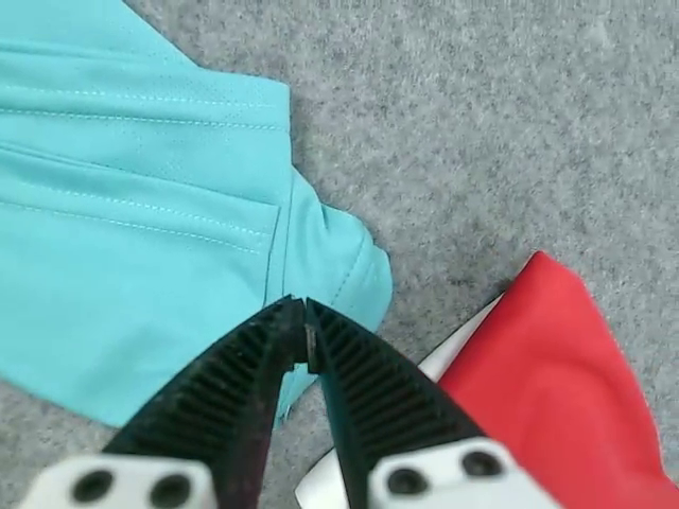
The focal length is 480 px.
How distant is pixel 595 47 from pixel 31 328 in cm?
25.6

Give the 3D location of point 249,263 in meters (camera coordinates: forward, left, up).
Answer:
(0.171, 0.030, -0.006)

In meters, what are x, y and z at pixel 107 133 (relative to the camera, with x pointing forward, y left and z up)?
(0.158, 0.074, 0.037)

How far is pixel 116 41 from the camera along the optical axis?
0.519 feet

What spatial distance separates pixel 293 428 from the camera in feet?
0.670

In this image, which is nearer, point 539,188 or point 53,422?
point 53,422

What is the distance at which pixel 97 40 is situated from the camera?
15.7 cm

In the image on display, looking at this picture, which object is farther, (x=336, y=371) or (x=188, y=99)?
(x=188, y=99)

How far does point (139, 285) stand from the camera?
166mm

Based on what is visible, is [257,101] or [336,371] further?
[257,101]

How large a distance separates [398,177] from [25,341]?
0.487ft

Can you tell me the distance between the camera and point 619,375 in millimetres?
198

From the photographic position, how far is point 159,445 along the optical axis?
8.2cm

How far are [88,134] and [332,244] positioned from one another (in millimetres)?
88

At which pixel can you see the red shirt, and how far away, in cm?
(562, 393), 19.3 cm

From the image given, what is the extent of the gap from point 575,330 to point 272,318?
0.427 ft

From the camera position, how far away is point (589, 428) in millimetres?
198

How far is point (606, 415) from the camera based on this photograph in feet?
0.655

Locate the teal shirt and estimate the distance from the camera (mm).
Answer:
(139,212), 164 mm
